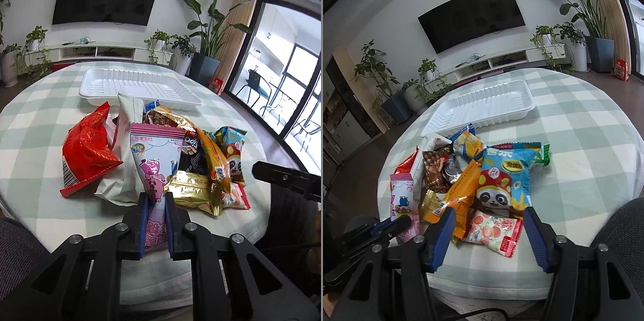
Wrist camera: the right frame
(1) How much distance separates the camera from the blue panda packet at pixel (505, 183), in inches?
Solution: 6.1 inches or so.
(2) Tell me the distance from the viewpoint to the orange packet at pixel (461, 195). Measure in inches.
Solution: Looks like 6.6 inches.
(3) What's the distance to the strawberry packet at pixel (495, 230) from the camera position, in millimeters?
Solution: 153 millimeters.
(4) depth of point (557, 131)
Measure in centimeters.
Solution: Maybe 24.2 centimeters.
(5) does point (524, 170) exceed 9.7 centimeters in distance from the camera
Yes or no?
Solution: yes
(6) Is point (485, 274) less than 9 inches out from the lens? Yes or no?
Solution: yes
